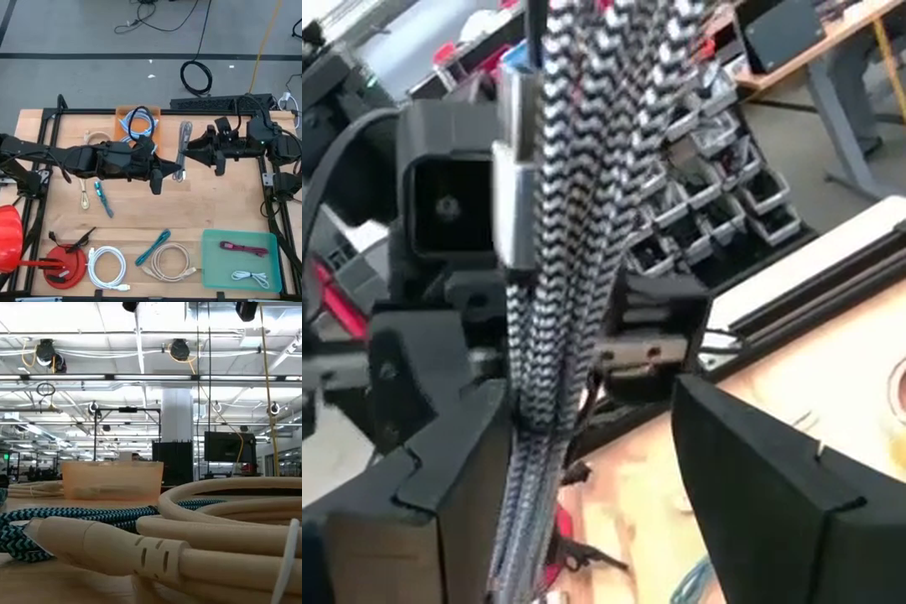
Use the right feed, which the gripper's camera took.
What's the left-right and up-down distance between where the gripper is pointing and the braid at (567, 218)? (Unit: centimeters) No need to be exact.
1 left, 4 up
